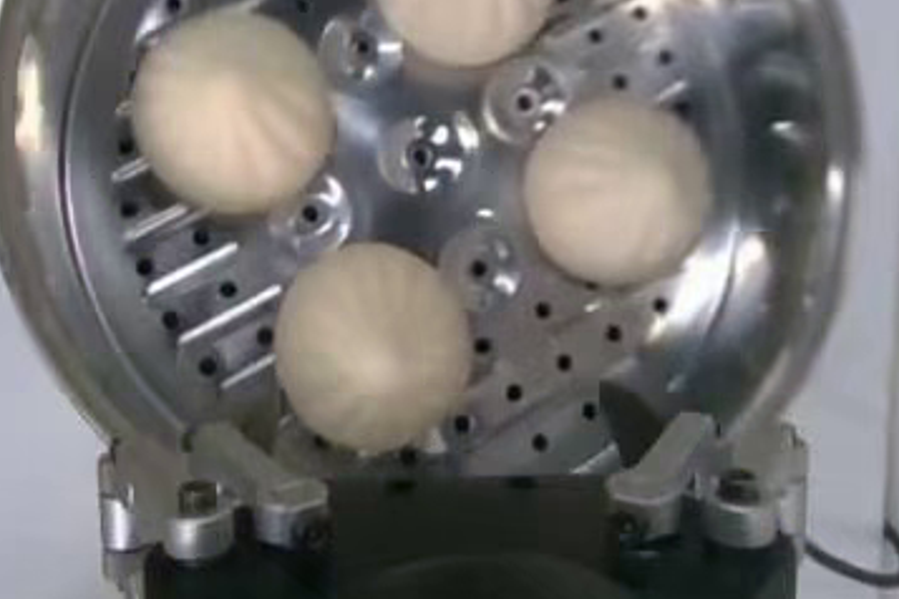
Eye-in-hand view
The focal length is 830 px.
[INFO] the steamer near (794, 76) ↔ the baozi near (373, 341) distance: 0.185 meters.
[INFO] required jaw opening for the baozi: 0.069 meters.
